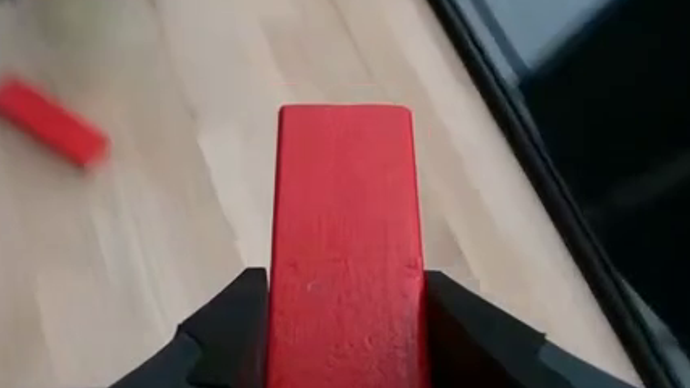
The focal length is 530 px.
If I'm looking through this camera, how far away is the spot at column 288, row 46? 49.3cm
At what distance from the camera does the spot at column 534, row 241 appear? 49.8cm
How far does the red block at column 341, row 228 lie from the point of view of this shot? 9.8cm
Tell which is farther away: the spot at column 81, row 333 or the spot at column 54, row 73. The spot at column 54, row 73
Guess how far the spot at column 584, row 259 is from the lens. 50.3cm
